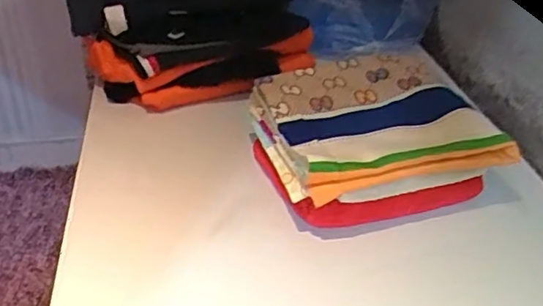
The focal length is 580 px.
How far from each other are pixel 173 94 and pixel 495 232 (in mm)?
437

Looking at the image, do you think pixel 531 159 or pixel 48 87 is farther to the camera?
pixel 48 87

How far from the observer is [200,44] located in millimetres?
777

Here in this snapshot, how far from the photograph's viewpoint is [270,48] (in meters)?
0.857

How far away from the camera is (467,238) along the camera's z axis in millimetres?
645

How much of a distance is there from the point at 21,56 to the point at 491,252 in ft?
4.179

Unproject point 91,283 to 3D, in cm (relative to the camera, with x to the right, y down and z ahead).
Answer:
(-22.4, 16.3, 72.2)

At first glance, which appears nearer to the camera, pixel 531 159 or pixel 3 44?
pixel 531 159

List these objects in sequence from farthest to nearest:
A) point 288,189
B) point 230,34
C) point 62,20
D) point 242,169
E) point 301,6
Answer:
point 62,20 > point 301,6 > point 230,34 > point 242,169 > point 288,189

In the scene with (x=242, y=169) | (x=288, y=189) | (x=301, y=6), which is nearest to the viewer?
(x=288, y=189)

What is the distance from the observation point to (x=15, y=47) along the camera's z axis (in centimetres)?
148.1

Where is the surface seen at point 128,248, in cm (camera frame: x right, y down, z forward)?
(-18.7, 12.5, 75.6)

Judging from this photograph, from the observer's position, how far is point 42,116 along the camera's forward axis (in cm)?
144.5

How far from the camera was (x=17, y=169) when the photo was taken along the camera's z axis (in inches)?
56.67

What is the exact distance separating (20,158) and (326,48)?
0.868 m

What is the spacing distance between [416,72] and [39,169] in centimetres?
105.7

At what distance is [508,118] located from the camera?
84.1 cm

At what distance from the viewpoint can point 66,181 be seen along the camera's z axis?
1444 mm

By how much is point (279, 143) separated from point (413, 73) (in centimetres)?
21.7

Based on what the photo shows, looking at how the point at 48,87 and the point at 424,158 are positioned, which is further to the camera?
the point at 48,87

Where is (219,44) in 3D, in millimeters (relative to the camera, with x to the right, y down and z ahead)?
(-72, -149, 795)

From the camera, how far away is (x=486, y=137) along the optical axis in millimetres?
601

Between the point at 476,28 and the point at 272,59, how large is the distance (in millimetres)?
355
